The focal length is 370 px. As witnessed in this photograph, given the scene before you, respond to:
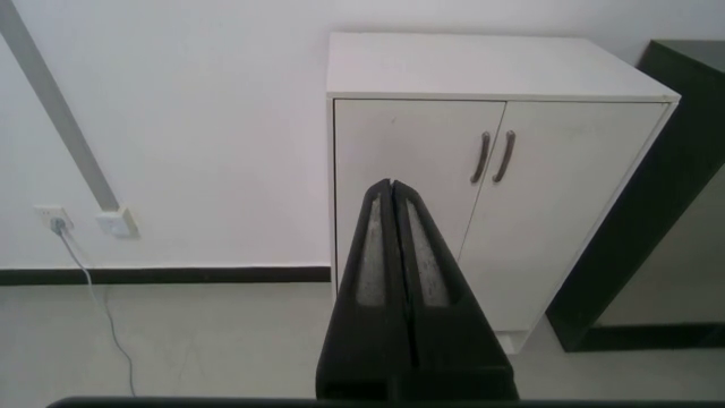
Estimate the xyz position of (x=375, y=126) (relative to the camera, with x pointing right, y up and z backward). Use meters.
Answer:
(0.024, 0.134, -0.604)

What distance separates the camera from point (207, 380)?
1.11 metres

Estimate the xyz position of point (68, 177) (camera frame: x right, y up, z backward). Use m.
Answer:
(-0.816, 0.087, -1.026)

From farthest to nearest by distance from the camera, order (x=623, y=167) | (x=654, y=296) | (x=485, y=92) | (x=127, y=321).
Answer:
(x=127, y=321), (x=654, y=296), (x=623, y=167), (x=485, y=92)

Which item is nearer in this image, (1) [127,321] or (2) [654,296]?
(2) [654,296]

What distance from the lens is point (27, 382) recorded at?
1091 mm

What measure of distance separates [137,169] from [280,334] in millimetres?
661

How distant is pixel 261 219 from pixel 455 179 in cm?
67.9

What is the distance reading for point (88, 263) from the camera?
1.26m

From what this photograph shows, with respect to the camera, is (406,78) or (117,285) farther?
(117,285)

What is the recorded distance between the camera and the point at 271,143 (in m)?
0.98

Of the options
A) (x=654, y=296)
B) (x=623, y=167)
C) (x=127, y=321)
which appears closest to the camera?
(x=623, y=167)

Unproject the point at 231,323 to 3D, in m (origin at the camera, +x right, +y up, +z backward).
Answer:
(-0.431, -0.385, -1.233)

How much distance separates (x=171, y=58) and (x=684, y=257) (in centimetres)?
130.2

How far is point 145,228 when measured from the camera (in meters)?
1.16

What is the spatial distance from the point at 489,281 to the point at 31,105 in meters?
1.20

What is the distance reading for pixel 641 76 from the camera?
2.189 feet

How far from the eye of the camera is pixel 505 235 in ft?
2.66

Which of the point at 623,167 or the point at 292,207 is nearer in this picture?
the point at 623,167

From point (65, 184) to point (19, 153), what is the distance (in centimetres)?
12.1

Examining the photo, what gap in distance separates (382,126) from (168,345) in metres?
1.04

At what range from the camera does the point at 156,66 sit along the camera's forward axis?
2.752ft

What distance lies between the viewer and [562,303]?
1.18 meters
